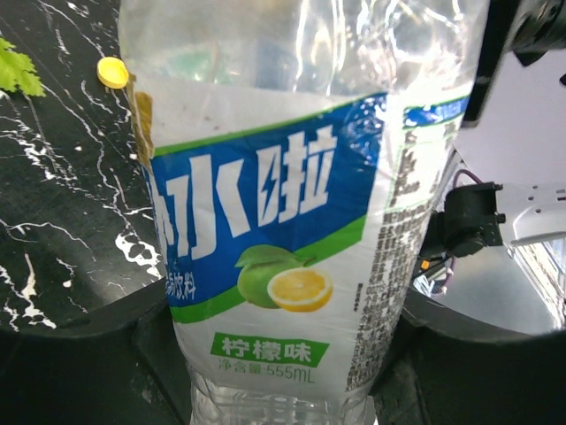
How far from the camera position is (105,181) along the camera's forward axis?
0.329 m

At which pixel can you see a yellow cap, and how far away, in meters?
(112,73), 0.356 meters

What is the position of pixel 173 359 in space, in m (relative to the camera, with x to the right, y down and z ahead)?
(-0.032, 0.041, 0.098)

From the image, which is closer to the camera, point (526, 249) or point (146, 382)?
point (146, 382)

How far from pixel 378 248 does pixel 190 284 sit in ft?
0.126

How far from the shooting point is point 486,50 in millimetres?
163

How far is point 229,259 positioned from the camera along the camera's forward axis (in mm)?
66

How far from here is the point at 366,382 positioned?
0.274ft

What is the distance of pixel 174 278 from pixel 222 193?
0.025 metres

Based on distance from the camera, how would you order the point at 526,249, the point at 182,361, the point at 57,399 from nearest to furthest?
the point at 57,399 → the point at 182,361 → the point at 526,249

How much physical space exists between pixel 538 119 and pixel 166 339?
79.9 centimetres

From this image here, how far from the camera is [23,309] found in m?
0.267

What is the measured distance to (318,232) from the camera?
2.42 inches

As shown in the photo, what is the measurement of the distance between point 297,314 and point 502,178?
84.3cm

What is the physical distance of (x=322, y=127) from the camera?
0.053 metres

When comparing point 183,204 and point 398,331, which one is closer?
point 183,204

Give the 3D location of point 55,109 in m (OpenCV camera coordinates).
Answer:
(-0.216, -0.100, 0.321)

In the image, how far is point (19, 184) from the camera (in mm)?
289
